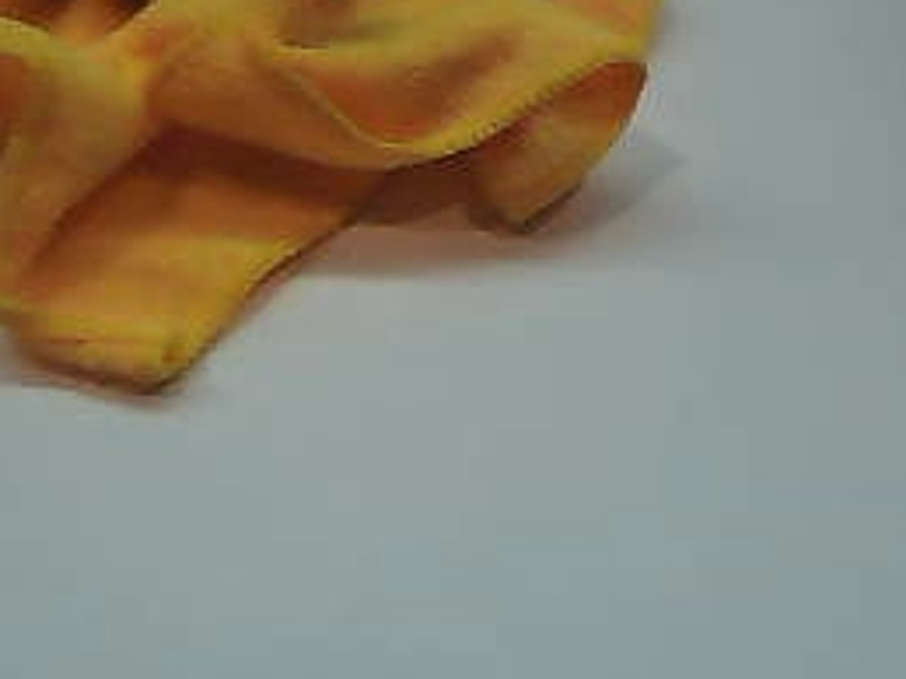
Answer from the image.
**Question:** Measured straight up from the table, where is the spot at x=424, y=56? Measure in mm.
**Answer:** It's 31 mm up.

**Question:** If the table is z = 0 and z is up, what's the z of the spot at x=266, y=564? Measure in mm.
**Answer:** Its height is 0 mm.

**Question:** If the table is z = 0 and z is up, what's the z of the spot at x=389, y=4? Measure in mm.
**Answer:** Its height is 30 mm.

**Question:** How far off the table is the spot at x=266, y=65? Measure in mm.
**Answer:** Its height is 33 mm.

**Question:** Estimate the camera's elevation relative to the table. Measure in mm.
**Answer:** It's 207 mm up.

